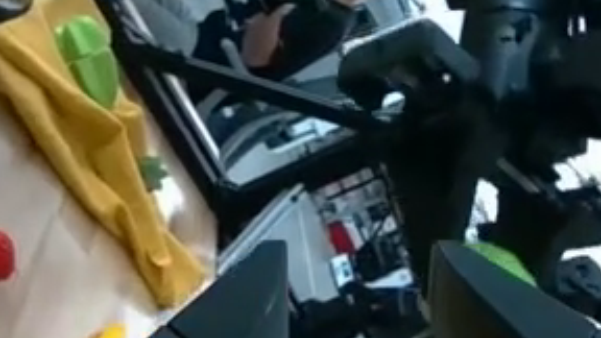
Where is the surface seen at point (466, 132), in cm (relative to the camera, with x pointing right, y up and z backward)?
(7.3, 1.6, -29.6)

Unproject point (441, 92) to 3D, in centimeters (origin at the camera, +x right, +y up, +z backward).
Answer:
(6.2, 3.4, -29.6)

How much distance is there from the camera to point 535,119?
1.104 feet

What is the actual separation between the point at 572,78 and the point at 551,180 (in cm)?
5.2

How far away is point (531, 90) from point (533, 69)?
0.040ft

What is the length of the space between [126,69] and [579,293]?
543 millimetres

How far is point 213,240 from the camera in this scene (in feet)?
2.569

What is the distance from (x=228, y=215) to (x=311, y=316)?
229 millimetres

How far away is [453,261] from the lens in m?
0.097

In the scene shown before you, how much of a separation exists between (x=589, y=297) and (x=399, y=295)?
0.594 meters

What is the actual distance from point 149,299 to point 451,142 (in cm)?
33.1

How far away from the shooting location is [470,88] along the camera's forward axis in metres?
0.302

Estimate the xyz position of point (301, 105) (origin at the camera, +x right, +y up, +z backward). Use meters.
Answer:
(0.002, 0.074, -0.780)

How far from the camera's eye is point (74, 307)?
0.434m

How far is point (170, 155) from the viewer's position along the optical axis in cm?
76.5

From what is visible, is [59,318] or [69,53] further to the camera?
[69,53]

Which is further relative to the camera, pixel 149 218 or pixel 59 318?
pixel 149 218

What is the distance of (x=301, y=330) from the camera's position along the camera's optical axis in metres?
0.963

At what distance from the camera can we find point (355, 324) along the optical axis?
0.944 meters

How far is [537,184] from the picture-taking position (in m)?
0.328
